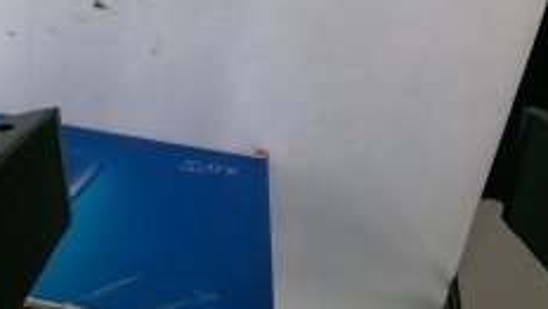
between the blue box near (145, 227) and the point at (249, 8) which is further from camera Answer: the point at (249, 8)
For this image, determine the depth of the point at (22, 272). Answer: roughly 3.3 inches
Of the point at (327, 166) and the point at (10, 293), which sits deeper in the scene? Answer: the point at (327, 166)
Estimate the real-world distance between the point at (350, 140) and the blue box near (145, 227). Answer: roughly 6.1 inches
Who is nearer to the camera, the point at (350, 140) or the point at (31, 255)? Answer: the point at (31, 255)
Distance of the point at (232, 27) from the lens? Answer: roughly 11.8 inches
